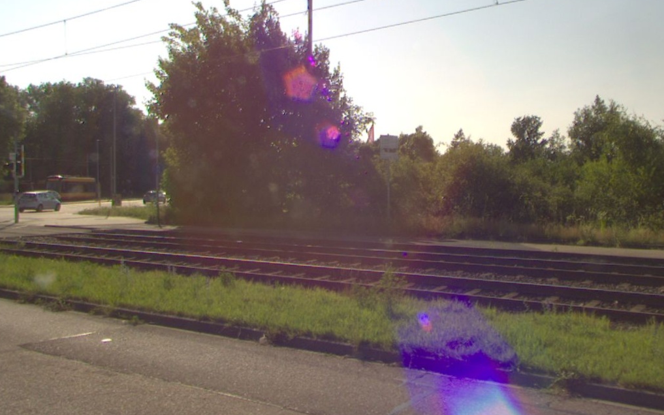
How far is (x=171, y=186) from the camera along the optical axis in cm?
3536

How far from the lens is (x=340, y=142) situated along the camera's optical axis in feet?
92.8

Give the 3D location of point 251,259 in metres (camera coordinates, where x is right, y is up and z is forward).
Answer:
(-1.98, -1.23, 16.14)

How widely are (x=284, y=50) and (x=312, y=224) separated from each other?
789 cm

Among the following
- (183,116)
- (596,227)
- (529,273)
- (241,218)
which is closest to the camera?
(529,273)

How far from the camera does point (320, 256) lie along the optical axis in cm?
1597

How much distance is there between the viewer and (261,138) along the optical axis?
31.0 m

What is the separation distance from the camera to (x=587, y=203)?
71.1 feet

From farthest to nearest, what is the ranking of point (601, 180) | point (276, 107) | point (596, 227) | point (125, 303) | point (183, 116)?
point (183, 116), point (276, 107), point (601, 180), point (596, 227), point (125, 303)

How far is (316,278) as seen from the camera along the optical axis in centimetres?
1284

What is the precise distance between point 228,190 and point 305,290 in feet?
74.1

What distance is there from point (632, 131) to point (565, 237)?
5.32 metres

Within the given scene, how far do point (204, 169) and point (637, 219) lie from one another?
2080cm

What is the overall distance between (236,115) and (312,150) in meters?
3.87

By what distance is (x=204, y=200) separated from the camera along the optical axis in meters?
33.4

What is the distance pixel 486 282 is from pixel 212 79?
21902 millimetres

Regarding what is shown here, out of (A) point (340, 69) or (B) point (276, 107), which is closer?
(B) point (276, 107)

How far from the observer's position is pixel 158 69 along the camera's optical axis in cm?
3454

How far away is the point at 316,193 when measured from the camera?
95.2ft

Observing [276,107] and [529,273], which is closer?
[529,273]

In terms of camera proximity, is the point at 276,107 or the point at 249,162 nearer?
the point at 276,107

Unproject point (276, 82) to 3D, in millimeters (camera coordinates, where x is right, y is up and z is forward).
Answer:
(-2384, 5176, 27553)

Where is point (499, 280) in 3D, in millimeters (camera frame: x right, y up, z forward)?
(3152, -1311, 11927)
